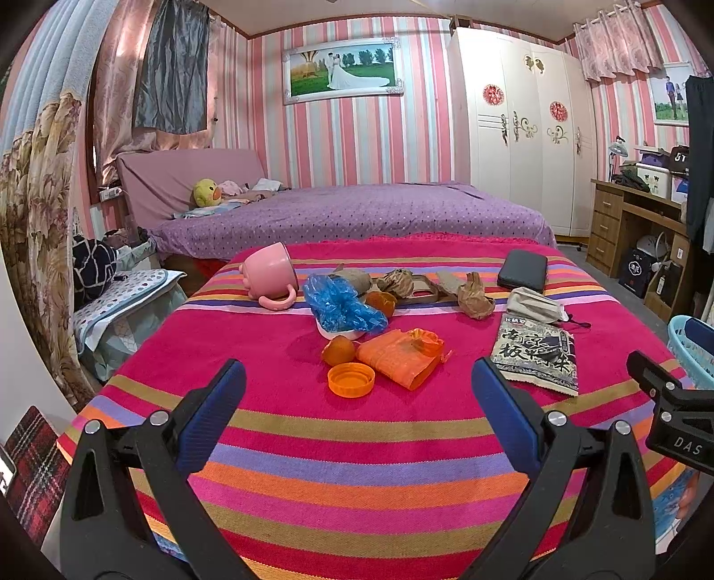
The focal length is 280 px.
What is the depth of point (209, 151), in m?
1.99
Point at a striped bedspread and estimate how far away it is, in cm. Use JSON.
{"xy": [357, 446], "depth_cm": 17.8}
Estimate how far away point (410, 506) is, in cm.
13.0
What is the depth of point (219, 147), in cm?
215.4
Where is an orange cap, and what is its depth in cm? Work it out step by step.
Pixel: (351, 379)
Edge pixels: (327, 380), (374, 380)
Span in pixels = 374 - 327 = 47 px
Actual span ≈ 4.1 cm
Distance from the camera = focal length · actual span / span in pixels = 280 · 4.1 / 47 = 24.4 cm
